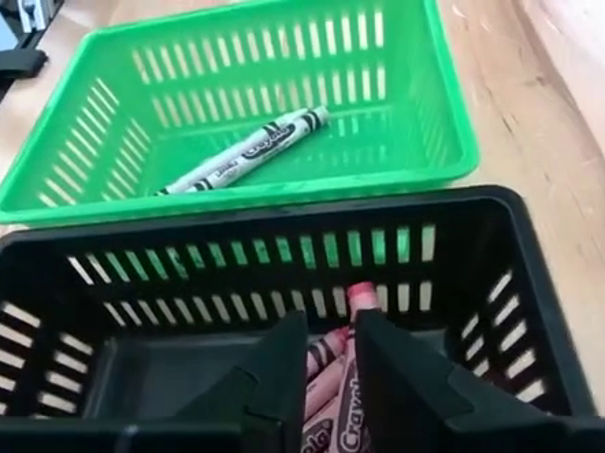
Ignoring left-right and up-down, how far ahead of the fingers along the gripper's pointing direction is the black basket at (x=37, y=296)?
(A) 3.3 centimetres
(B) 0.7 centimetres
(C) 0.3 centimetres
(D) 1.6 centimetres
(A)
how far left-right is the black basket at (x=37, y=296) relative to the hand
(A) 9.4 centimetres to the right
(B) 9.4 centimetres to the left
(B)
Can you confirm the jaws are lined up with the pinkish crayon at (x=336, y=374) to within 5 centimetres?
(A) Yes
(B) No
(A)
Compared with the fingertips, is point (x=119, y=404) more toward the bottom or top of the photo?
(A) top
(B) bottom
(B)
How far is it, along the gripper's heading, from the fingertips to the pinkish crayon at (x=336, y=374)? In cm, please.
1.6 centimetres.
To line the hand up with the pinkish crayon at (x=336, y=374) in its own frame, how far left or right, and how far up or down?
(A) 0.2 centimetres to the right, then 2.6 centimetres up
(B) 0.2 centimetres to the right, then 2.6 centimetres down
(B)
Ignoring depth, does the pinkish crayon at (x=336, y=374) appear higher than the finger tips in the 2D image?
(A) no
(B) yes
(A)
